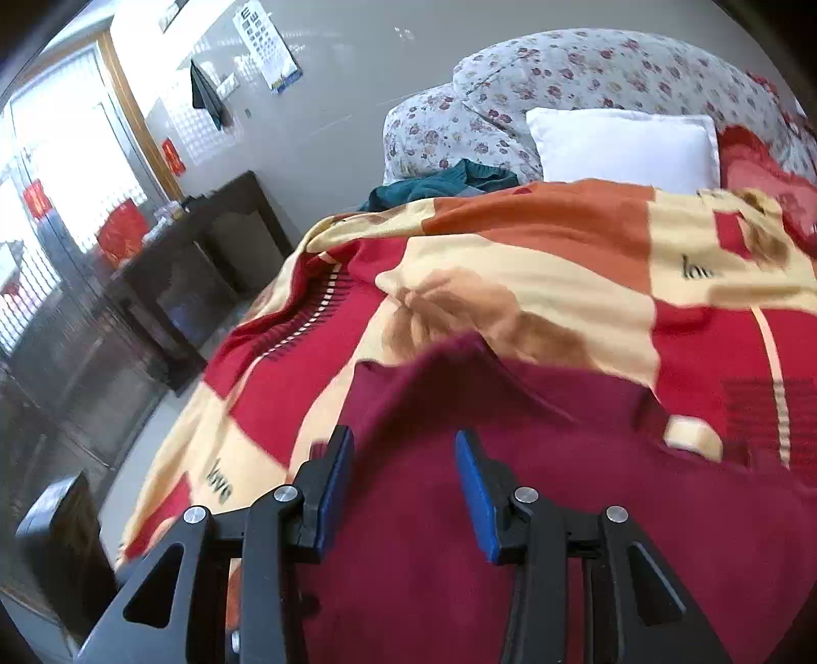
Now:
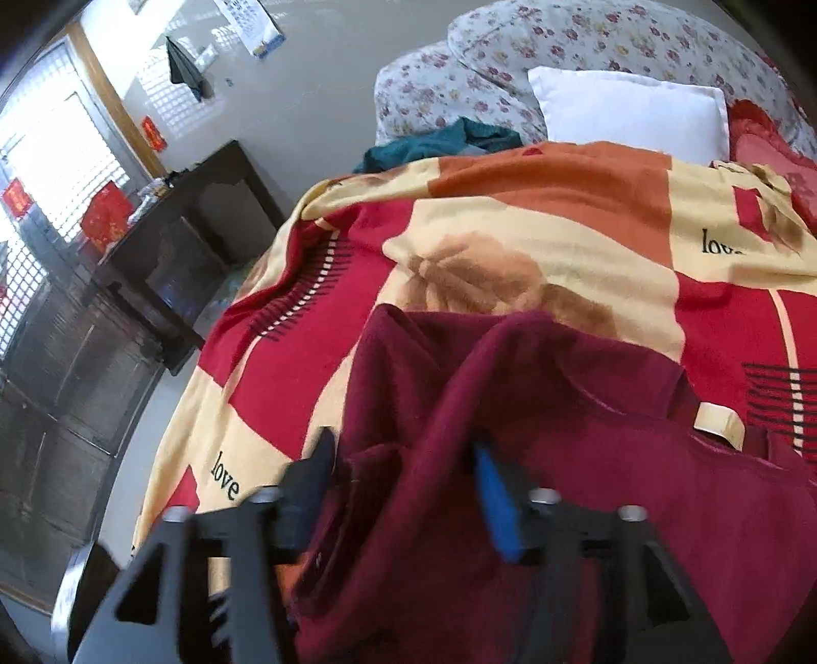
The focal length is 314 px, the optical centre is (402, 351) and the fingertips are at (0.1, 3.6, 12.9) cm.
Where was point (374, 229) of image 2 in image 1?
[371, 263]
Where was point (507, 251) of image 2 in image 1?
[487, 284]
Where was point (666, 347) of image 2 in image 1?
[638, 368]
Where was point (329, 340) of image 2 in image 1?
[323, 361]
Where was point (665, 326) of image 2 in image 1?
[638, 349]
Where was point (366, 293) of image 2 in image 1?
[359, 320]
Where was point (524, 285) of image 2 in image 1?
[500, 314]
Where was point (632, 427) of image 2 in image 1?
[602, 443]
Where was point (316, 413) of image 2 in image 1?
[305, 426]
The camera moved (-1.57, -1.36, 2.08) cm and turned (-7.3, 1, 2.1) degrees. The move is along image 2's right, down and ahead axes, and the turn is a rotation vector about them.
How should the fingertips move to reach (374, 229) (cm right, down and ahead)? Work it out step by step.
In image 1: (371, 263)
Lens distortion: small
With the camera's turn undone = (371, 263) rotated by (7.3, -1, -2.1) degrees = (360, 219)
Shift in x = 360 - 374 = -14 px
Pixels from centre = 360 - 402 = -42 px
Depth = (focal length * move right - pixels from centre * move ahead) / shift = (314 * (-1.57) - (-42) * 2.08) / (-14) = (-492.98 - (-87.36)) / (-14) = -405.62 / (-14) = 29.0 cm
Right of the camera ~ -2.8 cm
Down from the camera ~ -11.9 cm
From the fingertips = (right, down, depth) - fingertips = (-2.8, -11.9, 29.0) - (0.1, 3.6, 12.9) = (-2.9, -15.5, 16.1) cm
Is that point where the fingertips would close? no
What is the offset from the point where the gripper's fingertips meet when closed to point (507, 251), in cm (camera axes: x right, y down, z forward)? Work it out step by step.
In image 1: (487, 284)
Lens distortion: too large to triangulate
Estimated depth ~ 21.3 cm
Right of the camera ~ 7.7 cm
Down from the camera ~ -7.3 cm
From the fingertips = (right, down, depth) - fingertips = (7.7, -7.3, 21.3) - (0.1, 3.6, 12.9) = (7.6, -10.9, 8.4) cm
Is that point where the fingertips would close? no
